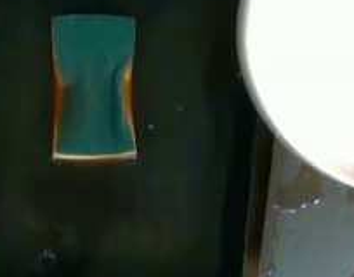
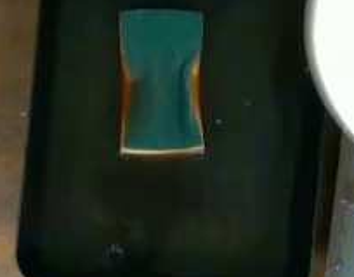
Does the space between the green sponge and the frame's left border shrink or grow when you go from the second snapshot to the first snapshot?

Shrink

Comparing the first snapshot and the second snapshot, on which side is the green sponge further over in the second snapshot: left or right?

Right

